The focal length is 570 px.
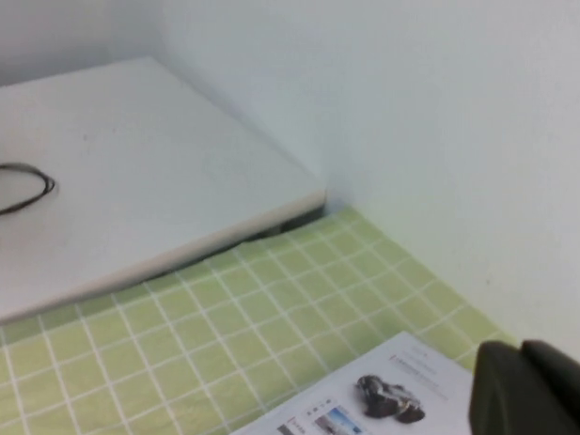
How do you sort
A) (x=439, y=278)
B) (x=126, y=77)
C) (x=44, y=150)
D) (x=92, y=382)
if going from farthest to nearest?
(x=126, y=77)
(x=44, y=150)
(x=439, y=278)
(x=92, y=382)

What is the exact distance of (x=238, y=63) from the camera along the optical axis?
993 mm

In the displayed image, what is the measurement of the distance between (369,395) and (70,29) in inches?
50.22

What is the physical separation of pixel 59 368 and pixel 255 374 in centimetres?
19.8

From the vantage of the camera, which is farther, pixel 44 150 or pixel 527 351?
pixel 44 150

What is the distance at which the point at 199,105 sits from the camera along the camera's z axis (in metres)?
1.093

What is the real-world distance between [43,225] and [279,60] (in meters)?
0.417

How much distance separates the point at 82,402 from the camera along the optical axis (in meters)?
0.547

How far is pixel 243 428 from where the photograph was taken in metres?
0.513

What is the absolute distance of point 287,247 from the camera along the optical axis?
2.468ft

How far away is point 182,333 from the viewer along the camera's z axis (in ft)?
2.049

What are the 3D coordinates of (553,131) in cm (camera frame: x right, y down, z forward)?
(23.6, -7.8, 51.9)

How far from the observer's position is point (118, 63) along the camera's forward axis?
1.249 metres

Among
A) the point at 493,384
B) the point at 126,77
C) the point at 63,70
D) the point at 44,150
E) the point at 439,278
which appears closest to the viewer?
the point at 493,384

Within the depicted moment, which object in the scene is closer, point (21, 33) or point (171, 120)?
point (171, 120)

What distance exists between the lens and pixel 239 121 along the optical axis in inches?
41.28

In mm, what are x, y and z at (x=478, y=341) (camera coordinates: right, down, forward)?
(209, 138, 632)

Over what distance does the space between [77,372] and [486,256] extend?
17.83 inches

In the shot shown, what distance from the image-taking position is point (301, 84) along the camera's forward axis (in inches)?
33.32

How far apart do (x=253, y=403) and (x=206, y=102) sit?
69.7cm

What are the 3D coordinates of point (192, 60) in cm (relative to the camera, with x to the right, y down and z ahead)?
(-19.6, -31.4, 115.3)

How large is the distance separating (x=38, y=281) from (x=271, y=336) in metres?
0.294
